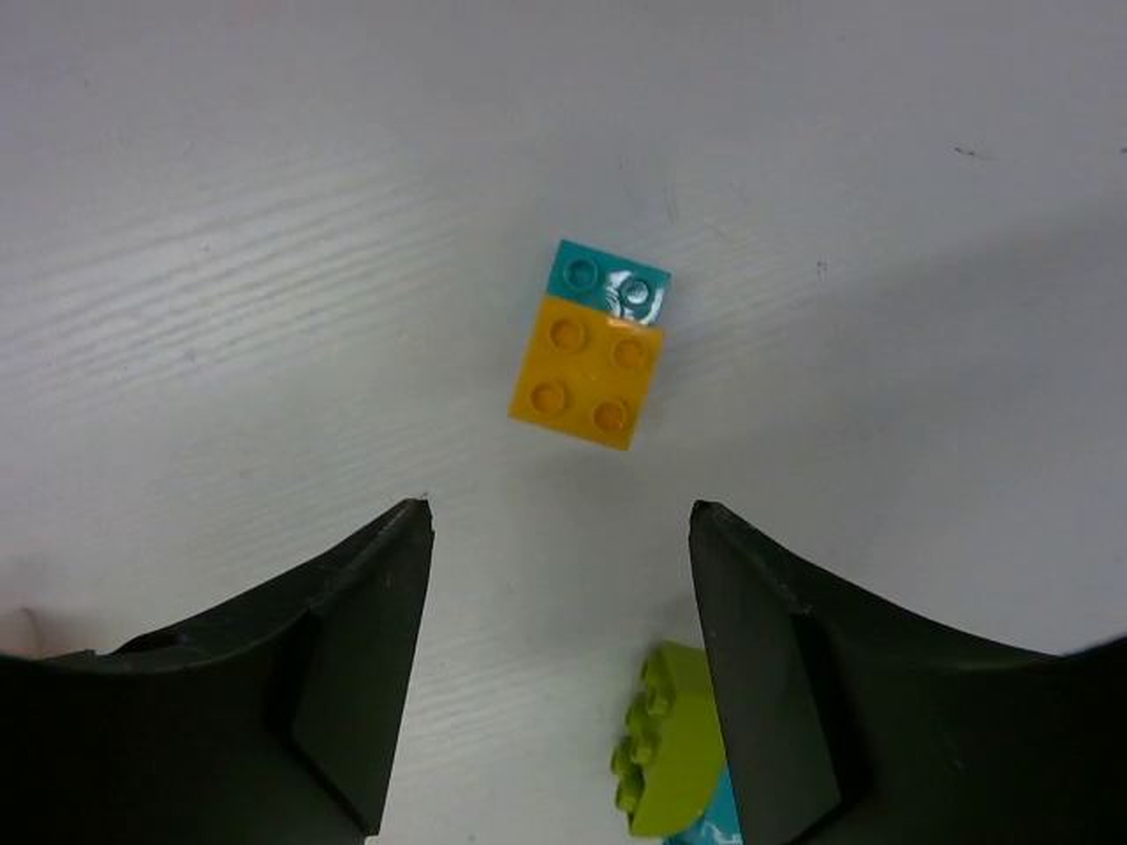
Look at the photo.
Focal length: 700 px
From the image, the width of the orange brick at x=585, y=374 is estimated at 3.1 cm.
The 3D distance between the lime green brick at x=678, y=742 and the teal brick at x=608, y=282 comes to 12.8 cm.
